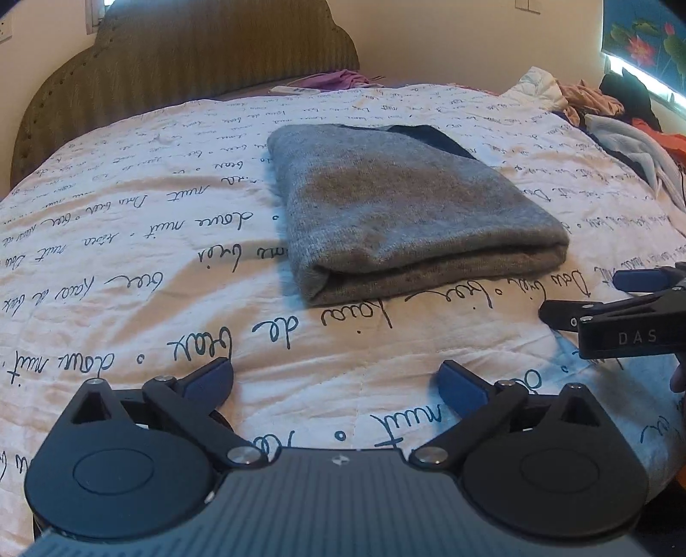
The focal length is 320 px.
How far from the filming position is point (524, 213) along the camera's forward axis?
204mm

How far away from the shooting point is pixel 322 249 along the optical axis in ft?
0.518

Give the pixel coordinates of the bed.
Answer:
[129, 240]

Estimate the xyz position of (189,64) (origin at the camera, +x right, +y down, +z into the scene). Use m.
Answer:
(-0.542, -0.827, 0.866)

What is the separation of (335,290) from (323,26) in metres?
1.940

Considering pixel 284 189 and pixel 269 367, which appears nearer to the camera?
pixel 269 367

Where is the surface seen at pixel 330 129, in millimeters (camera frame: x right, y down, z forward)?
(-7, -155, 281)

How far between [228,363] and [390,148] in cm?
21.3

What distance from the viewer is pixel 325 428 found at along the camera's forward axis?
0.400 feet

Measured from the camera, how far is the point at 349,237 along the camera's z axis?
6.56 inches

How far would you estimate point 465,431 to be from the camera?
6.8 centimetres

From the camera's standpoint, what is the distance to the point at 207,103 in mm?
618

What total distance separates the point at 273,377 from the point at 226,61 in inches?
53.58

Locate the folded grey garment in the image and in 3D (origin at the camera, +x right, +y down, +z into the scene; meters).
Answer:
[403, 206], at (0.044, -0.056, 0.206)

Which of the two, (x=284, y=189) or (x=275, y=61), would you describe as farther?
(x=275, y=61)

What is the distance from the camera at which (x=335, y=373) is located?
14.1cm

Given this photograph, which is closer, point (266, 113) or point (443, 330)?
point (443, 330)

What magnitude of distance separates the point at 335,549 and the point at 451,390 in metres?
0.096

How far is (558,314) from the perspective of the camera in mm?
152
